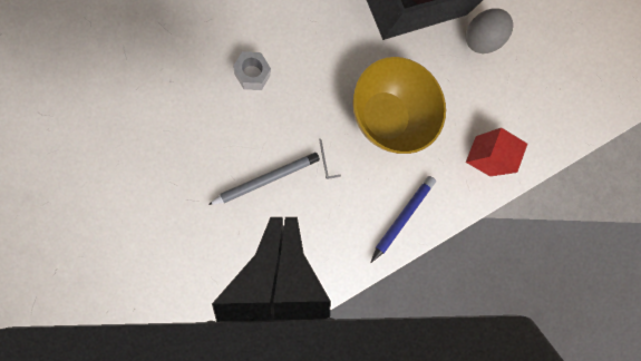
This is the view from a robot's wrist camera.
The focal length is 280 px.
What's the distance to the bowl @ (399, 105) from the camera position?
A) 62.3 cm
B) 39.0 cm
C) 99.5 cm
B)
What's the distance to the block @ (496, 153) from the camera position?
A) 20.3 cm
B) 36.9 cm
B)
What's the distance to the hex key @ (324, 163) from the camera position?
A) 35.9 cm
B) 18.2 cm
A)
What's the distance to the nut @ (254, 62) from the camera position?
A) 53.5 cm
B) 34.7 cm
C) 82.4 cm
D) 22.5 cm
B)
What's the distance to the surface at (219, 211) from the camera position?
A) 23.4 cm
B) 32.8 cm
B)
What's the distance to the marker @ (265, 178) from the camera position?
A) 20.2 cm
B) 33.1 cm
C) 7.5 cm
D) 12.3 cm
B)
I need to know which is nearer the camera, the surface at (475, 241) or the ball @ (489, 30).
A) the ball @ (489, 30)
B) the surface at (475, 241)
A)
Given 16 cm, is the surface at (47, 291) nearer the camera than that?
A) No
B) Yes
A)
